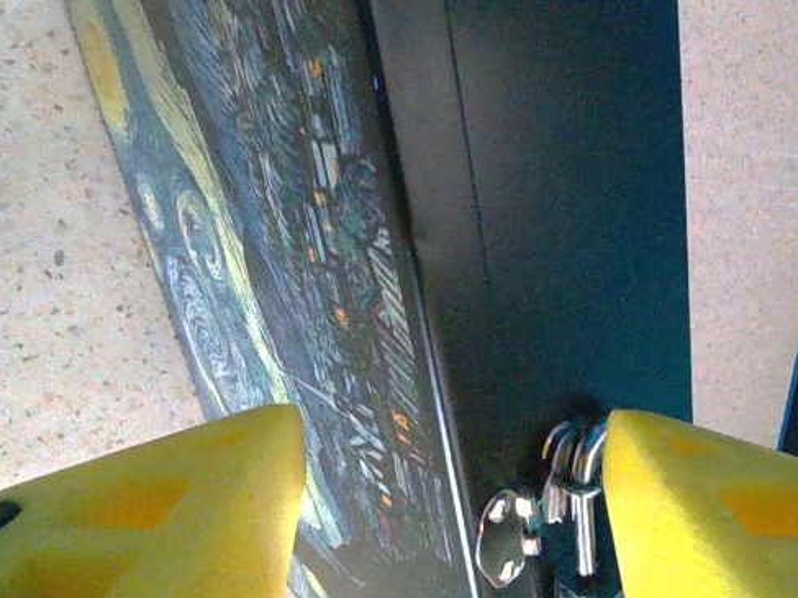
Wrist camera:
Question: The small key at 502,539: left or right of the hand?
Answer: right

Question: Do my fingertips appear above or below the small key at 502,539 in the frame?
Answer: above

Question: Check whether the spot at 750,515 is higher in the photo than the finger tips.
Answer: no

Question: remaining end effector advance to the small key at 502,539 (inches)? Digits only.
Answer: 0.6

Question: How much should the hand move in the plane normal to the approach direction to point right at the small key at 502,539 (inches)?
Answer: 0.4 right / 1.8 down

